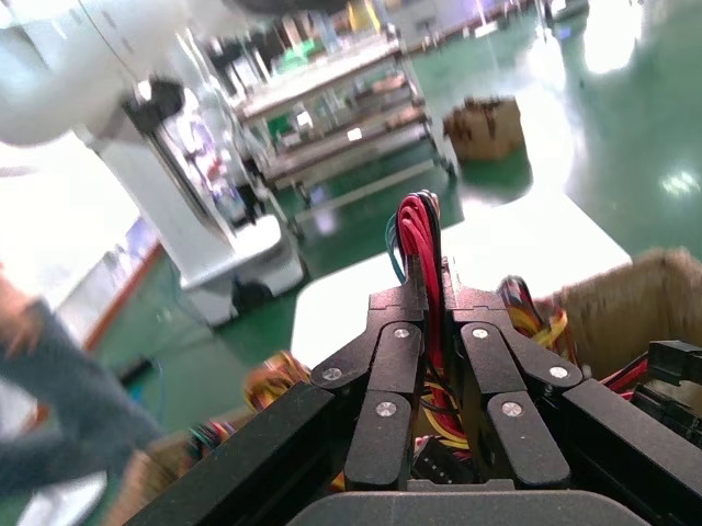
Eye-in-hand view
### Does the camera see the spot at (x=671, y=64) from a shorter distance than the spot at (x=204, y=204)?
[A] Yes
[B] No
B

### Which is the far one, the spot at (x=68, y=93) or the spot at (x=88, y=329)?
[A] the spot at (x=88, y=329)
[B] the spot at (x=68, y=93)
A

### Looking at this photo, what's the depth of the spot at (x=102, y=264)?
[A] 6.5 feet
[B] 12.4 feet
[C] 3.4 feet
B

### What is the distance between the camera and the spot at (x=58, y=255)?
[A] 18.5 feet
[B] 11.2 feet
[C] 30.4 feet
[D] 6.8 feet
B

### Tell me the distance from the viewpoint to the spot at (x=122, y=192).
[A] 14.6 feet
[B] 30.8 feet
A

